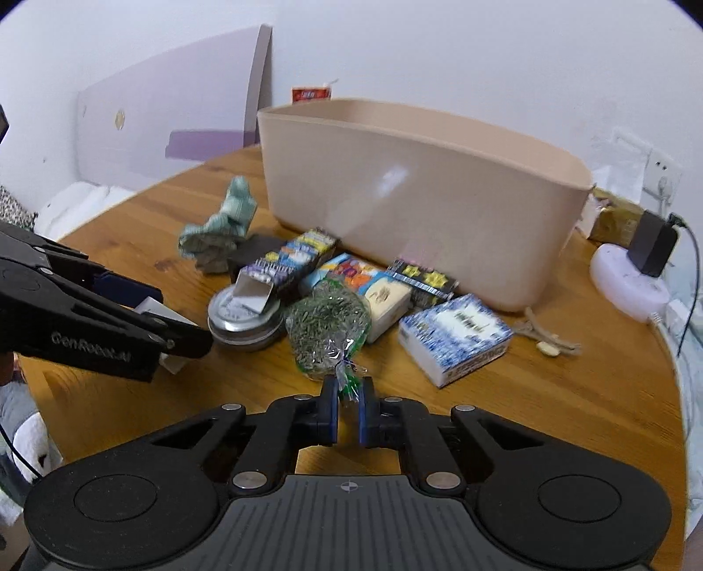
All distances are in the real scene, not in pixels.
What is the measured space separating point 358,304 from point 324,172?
0.467 ft

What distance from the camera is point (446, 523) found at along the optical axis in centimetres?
4.5

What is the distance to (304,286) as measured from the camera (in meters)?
0.226

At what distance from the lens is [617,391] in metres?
0.182

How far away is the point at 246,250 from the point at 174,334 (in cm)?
11.7

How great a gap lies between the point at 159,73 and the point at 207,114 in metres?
0.326

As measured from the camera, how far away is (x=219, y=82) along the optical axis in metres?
0.649

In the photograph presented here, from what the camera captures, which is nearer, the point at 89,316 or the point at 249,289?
the point at 89,316

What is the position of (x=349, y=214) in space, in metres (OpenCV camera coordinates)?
(0.002, -0.076, 0.255)

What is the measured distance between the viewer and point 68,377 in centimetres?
17.0

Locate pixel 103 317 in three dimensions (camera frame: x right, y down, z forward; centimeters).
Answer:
(-8.6, 0.3, 9.3)

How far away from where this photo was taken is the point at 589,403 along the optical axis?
0.580 ft

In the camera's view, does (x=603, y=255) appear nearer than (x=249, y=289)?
No

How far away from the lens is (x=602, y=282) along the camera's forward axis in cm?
27.1

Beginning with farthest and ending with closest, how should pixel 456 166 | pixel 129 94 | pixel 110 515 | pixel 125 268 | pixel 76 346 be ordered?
pixel 129 94 → pixel 125 268 → pixel 456 166 → pixel 76 346 → pixel 110 515

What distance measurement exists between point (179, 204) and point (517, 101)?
1.963 ft

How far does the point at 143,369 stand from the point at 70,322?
0.037 metres

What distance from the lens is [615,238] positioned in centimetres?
35.4

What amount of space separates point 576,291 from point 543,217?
154mm

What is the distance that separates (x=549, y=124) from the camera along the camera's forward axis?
0.453m

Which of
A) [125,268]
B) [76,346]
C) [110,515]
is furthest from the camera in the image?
[125,268]

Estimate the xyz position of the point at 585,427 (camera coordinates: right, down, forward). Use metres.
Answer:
(0.157, 0.078, 0.163)

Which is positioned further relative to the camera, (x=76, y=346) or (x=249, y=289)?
(x=249, y=289)
